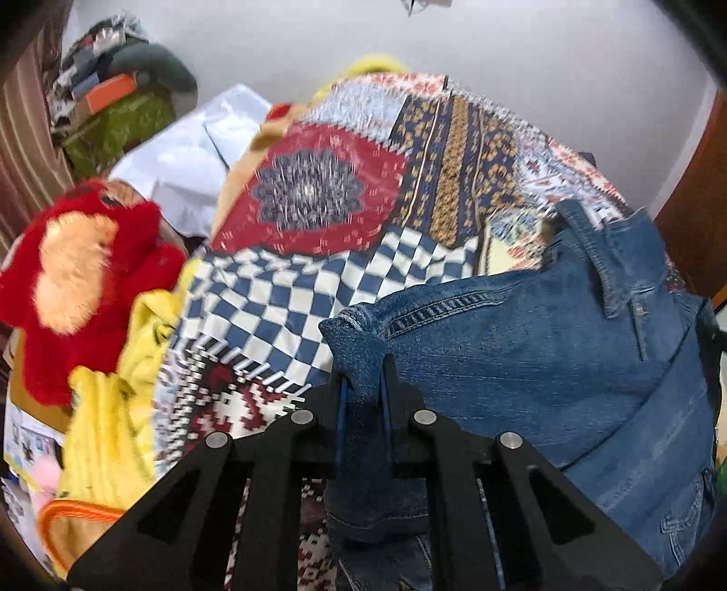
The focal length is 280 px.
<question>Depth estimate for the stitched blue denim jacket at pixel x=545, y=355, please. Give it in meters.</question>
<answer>0.145</answer>
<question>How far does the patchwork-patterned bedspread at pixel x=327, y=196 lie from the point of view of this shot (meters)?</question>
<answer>0.280</answer>
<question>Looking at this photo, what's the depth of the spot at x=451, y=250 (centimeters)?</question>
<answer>21.3</answer>
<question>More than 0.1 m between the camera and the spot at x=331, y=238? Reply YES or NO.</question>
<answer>YES.</answer>
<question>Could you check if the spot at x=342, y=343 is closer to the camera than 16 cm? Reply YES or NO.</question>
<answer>YES.</answer>
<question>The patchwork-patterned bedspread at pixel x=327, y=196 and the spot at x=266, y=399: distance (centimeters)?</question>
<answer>20.9</answer>
